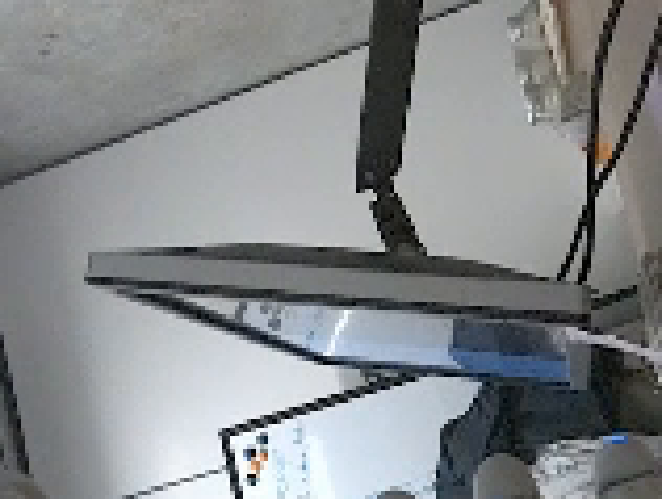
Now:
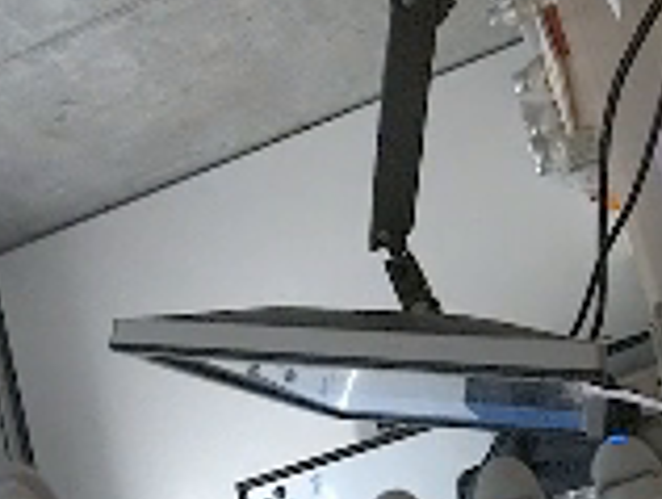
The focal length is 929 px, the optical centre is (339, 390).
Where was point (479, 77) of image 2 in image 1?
[473, 22]
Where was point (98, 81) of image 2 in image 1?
[83, 15]
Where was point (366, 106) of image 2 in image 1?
[356, 49]
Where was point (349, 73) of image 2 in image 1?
[341, 14]
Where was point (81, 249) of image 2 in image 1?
[65, 190]
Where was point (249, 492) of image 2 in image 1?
[232, 439]
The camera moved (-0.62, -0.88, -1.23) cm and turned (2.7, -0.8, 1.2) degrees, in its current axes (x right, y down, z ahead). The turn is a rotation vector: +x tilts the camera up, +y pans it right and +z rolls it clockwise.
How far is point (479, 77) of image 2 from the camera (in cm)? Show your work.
Same point in image 1: (473, 22)
Lens distortion: small, but non-square pixels can throw off triangulation
Estimated depth: about 232.4 cm
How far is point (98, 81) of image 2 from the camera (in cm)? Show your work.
Same point in image 1: (83, 15)
Lens distortion: small, but non-square pixels can throw off triangulation
Estimated depth: about 195.9 cm
